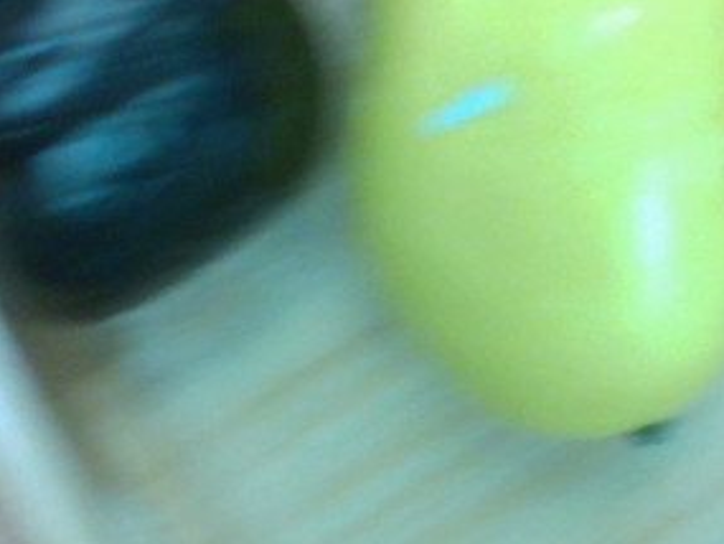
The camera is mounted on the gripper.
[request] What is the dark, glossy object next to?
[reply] It is next to a shiny, rounded yellow-green object that looks like a fruit.
[request] What is the Euclidean distance between the dark fruit near <110, 85> and the yellow fruit near <565, 67>?
[reply] That's roughly 5.9 cm.
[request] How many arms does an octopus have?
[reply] Eight arms
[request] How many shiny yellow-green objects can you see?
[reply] Just one
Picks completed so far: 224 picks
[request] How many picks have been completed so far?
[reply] So far, 224 picks have been completed.
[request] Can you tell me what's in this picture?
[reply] It's a blurry close-up of a dark, glossy object and a shiny yellow-green rounded one, perhaps fruit or vegetables, on a pale surface with a wood-like grain.
